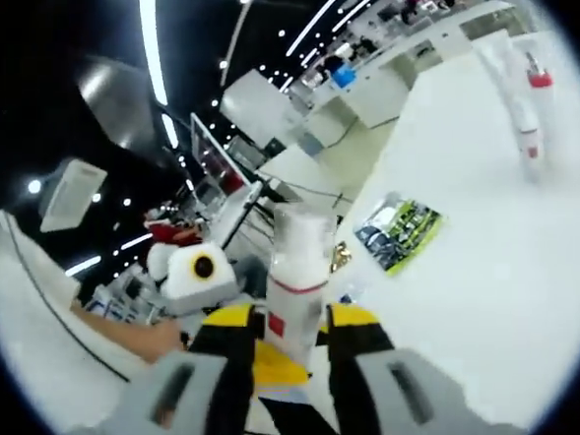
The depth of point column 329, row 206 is 208.7 cm.
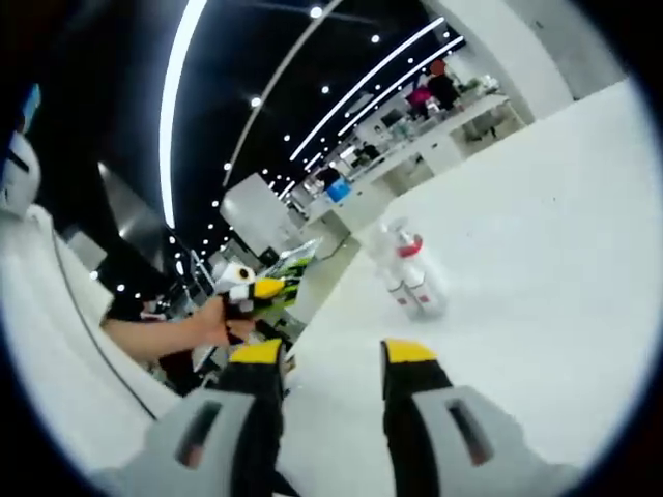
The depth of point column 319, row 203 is 360.0 cm.
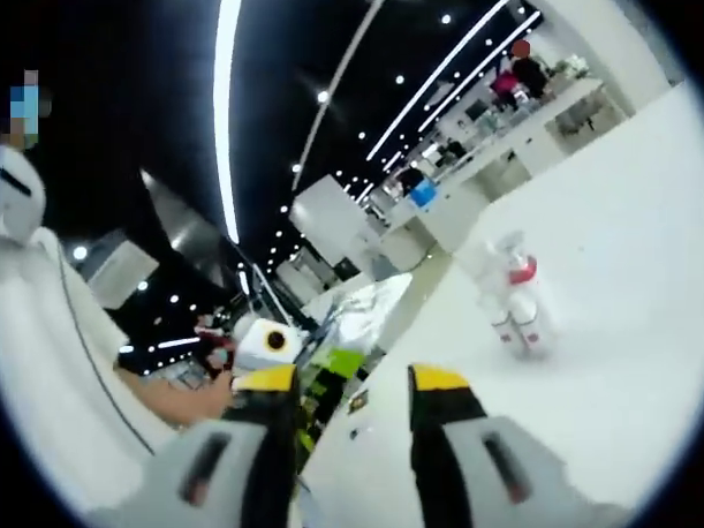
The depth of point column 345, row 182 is 506.2 cm.
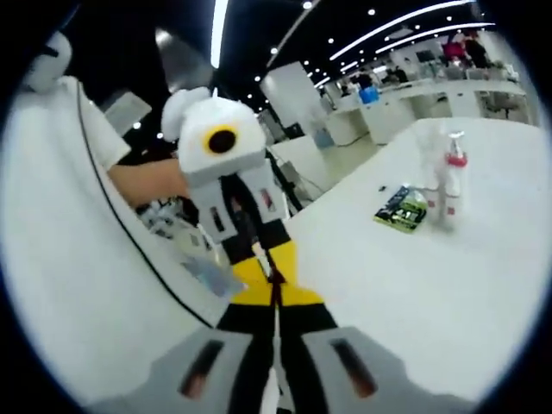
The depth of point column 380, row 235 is 31.9 cm.
